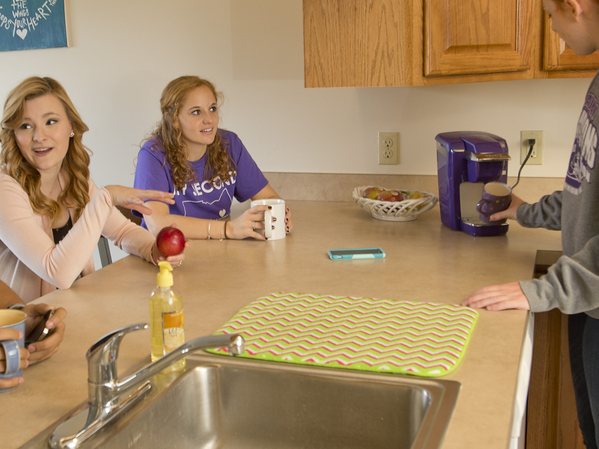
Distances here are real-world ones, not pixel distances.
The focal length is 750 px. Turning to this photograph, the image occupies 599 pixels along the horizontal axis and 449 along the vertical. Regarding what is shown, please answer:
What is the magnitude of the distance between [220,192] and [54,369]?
139 centimetres

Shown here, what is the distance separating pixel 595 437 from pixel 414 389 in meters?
0.81

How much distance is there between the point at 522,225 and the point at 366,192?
591 mm

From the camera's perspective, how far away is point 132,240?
209 centimetres

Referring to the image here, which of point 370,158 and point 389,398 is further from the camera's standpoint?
point 370,158

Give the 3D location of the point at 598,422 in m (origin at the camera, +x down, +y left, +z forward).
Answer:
(0.43, -0.64, 1.72)

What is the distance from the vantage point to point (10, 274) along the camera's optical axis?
2003mm

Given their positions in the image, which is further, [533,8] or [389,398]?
[533,8]

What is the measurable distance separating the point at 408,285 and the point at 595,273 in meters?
0.40

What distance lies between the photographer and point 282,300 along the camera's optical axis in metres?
1.64

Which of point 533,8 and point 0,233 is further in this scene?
point 533,8

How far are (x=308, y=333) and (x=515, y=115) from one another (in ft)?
5.08

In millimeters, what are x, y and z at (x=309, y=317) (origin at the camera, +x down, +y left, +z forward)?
(188, -17, 1522)

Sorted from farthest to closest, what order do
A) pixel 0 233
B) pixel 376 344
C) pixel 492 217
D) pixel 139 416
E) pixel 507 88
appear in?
pixel 507 88 > pixel 492 217 > pixel 0 233 > pixel 376 344 > pixel 139 416

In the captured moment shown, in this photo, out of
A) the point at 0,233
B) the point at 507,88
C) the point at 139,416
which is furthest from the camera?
the point at 507,88

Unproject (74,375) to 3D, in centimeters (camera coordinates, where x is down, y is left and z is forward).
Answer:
(26, 38, 124)

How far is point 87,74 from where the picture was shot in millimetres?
3108

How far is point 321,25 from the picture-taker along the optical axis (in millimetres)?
2424

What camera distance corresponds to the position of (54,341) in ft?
4.27

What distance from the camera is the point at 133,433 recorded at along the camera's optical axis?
3.57 feet

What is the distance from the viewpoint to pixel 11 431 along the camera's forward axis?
1.04 meters

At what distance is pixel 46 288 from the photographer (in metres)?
2.06

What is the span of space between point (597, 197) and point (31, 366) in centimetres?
116
